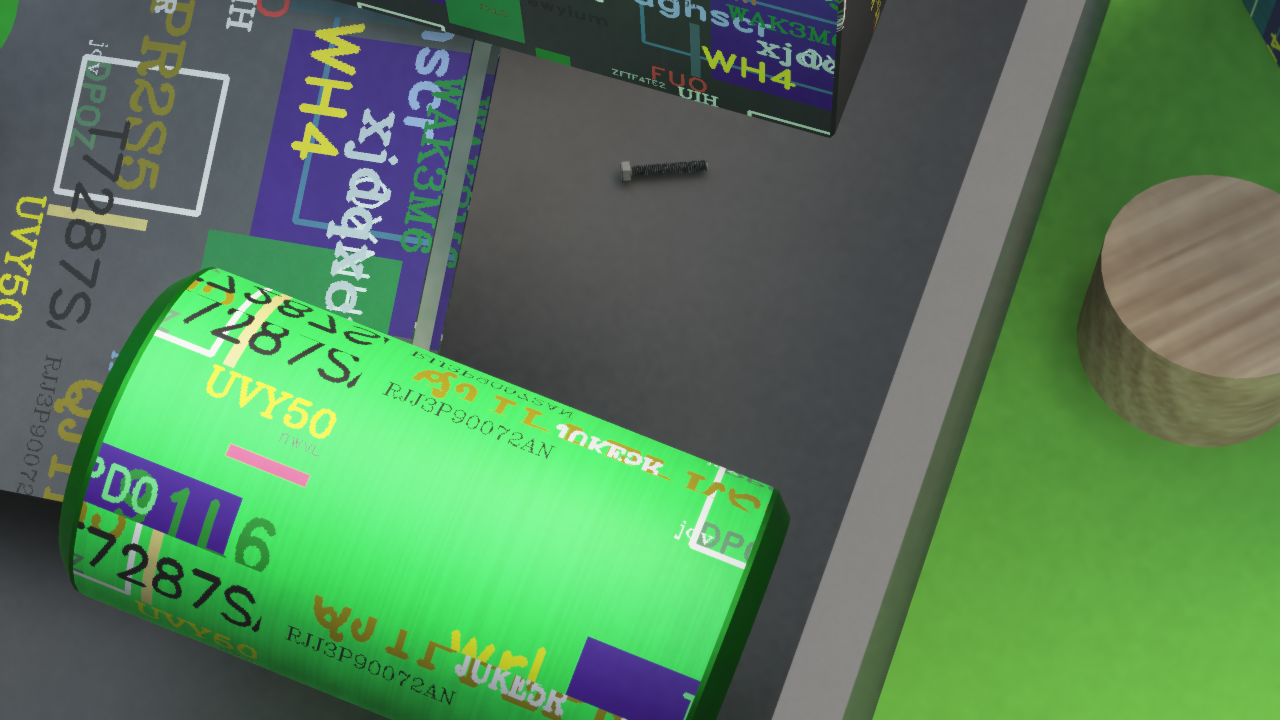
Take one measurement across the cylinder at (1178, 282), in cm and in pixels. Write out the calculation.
Real size ≈ 6.2 cm
Endpoints: (1178, 178), (1178, 443)
Apparent size = 443 - 178 = 265 px
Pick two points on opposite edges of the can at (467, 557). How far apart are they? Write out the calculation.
Real size ≈ 12.1 cm
Endpoints: (92, 409), (737, 664)
Apparent size = √((737 - 92)² + (664 - 409)²) = 694 px
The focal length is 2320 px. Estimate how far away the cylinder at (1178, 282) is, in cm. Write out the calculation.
Distance = focal length · real size / apparent size = 2320 · 6.2 / 265 = 54.3 cm
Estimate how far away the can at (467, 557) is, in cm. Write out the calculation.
Distance = focal length · real size / apparent size = 2320 · 12.1 / 694 = 40.4 cm
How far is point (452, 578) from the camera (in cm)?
40.1
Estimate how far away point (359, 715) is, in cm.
50.0
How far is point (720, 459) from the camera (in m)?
0.534
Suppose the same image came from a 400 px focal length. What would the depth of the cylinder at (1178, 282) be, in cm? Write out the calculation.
Distance = focal length · real size / apparent size = 400 · 6.2 / 265 = 9.4 cm
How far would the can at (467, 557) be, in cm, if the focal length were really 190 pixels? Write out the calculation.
Distance = focal length · real size / apparent size = 190 · 12.1 / 694 = 3.3 cm
